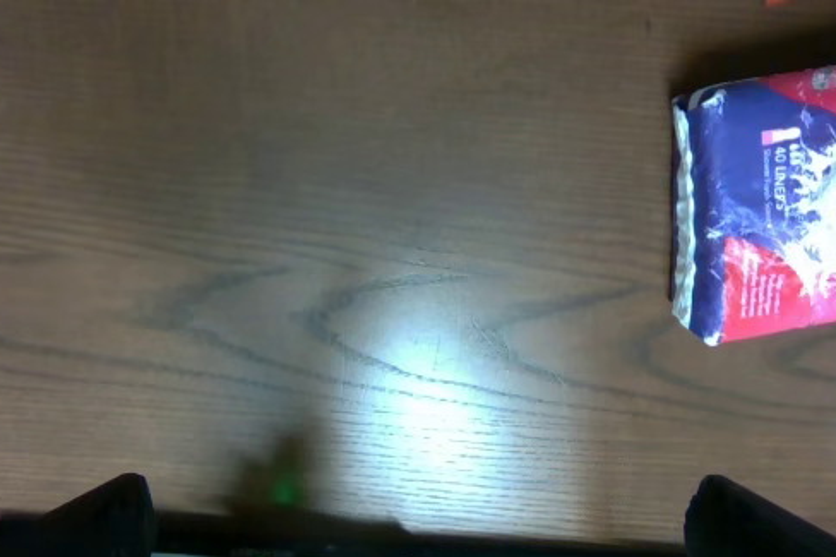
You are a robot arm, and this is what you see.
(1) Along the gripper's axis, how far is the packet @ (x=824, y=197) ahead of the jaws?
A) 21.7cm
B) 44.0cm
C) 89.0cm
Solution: A) 21.7cm
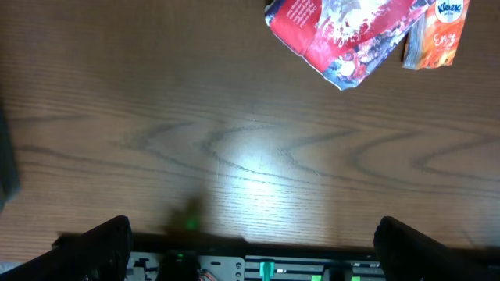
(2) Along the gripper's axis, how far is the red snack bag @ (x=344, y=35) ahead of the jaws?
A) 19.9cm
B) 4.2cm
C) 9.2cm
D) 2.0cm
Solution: A) 19.9cm
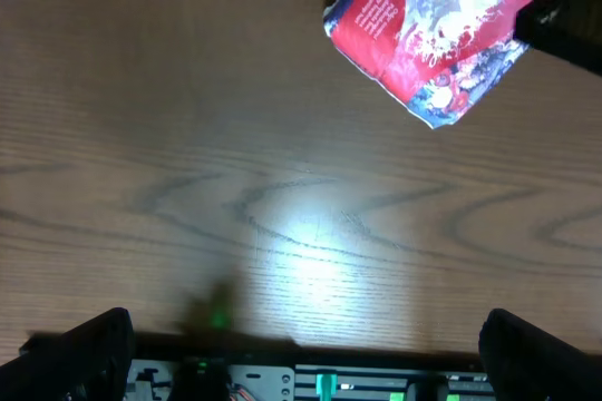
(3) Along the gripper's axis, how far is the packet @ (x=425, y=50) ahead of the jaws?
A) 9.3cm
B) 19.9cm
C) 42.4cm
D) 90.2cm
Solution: B) 19.9cm
